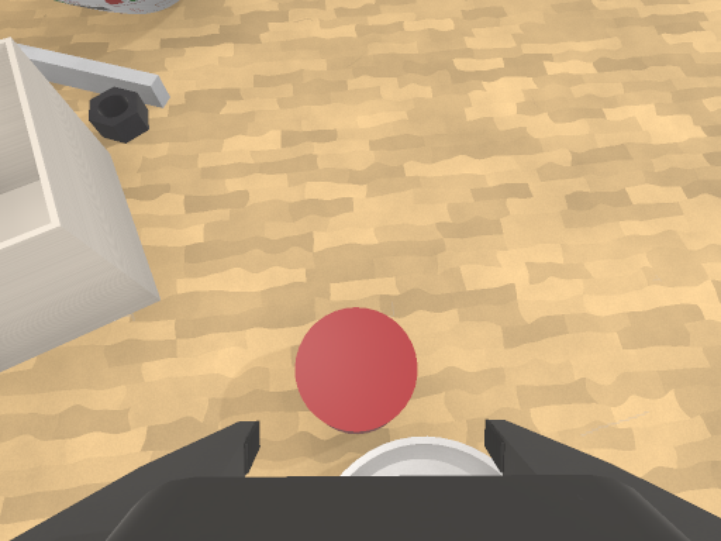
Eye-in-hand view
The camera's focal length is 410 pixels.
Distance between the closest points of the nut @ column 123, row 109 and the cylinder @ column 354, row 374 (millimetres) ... 160
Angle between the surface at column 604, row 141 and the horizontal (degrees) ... 0
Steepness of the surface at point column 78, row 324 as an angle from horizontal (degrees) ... 90
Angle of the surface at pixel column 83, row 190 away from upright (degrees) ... 0
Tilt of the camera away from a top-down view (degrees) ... 23
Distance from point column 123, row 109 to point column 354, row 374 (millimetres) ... 207
